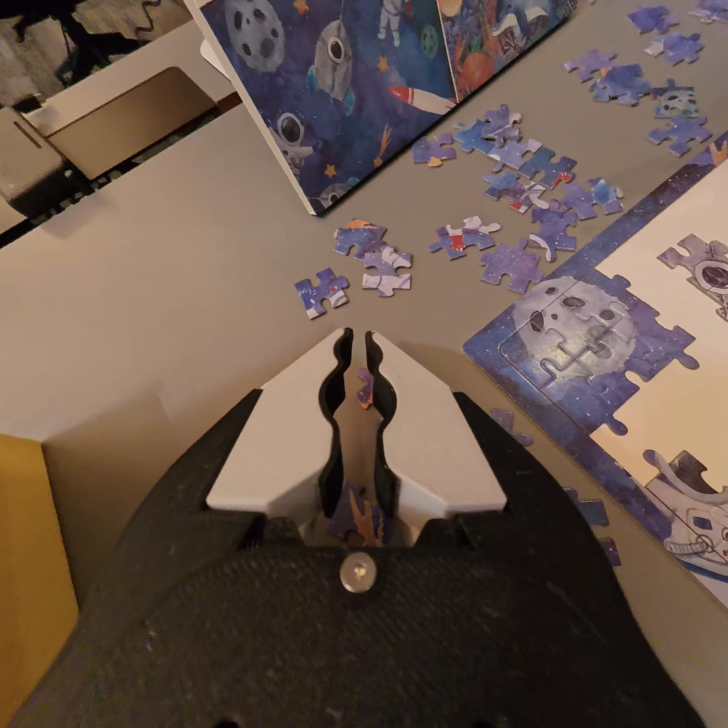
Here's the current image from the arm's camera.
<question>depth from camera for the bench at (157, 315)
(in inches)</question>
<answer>Roughly 8.5 inches.</answer>
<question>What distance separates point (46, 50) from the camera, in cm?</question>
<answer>It's 184.3 centimetres away.</answer>
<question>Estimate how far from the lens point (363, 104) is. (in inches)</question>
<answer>About 8.2 inches.</answer>
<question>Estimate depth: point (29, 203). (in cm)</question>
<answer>It's 25.4 centimetres away.</answer>
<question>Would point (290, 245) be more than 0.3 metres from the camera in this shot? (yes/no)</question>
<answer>no</answer>
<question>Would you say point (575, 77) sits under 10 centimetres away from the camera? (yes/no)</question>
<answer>no</answer>
